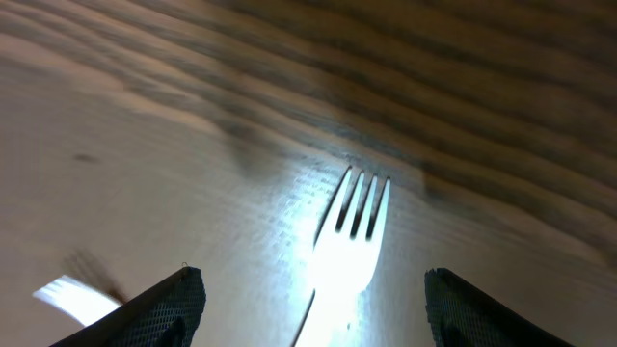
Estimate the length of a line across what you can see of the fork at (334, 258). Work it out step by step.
Real span: about 2.8 cm
Edges: (313, 252), (373, 271)
Span in pixels = sqrt((373 - 313)^2 + (271 - 252)^2) = 63 px
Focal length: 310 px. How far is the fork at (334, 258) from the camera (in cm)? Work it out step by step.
Distance from the camera = focal length * real span / span in pixels = 310 * 2.8 / 63 = 13.8 cm
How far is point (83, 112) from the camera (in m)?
0.132
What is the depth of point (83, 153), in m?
0.139
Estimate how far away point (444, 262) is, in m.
0.134
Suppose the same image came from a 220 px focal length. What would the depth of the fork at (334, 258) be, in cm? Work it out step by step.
Distance from the camera = focal length * real span / span in pixels = 220 * 2.8 / 63 = 9.8 cm
